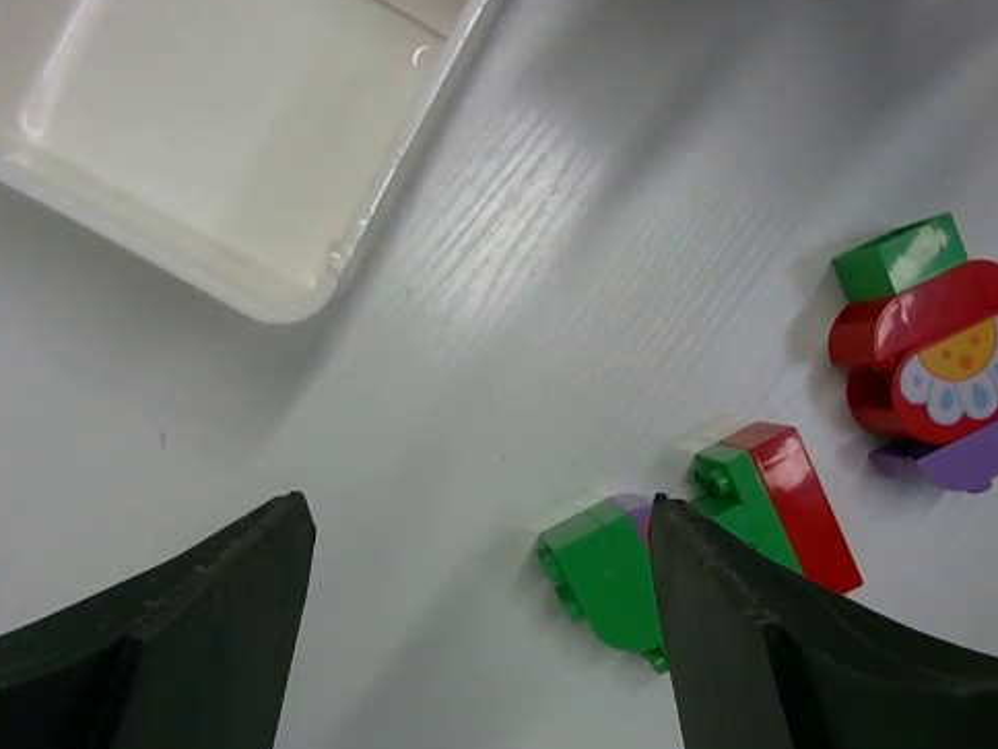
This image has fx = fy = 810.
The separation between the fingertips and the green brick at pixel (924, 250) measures 219 millimetres.
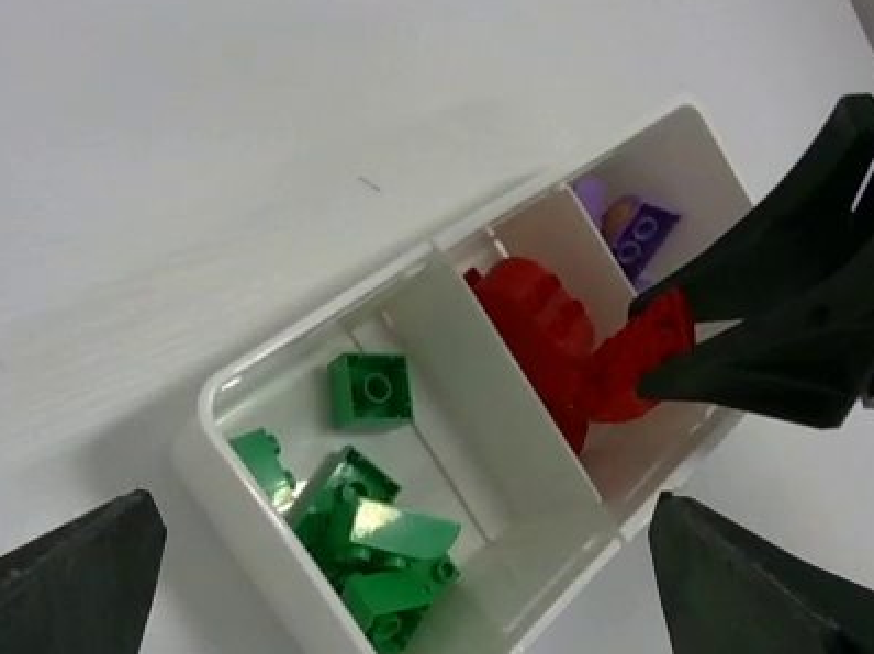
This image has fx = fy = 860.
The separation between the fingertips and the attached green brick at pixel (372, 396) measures 246 millimetres.
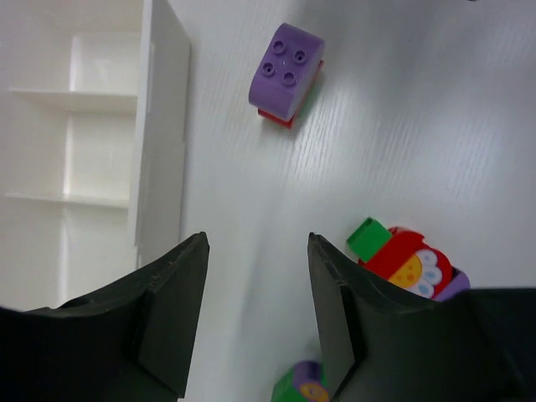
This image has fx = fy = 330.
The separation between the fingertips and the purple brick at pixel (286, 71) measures 130 millimetres.
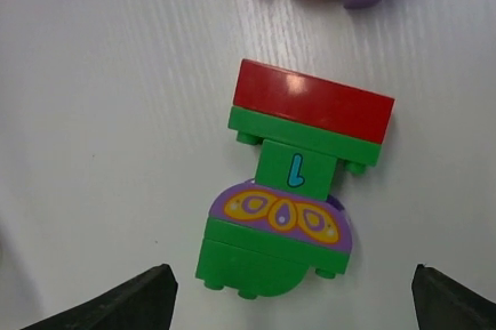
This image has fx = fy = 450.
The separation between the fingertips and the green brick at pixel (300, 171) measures 55 millimetres.
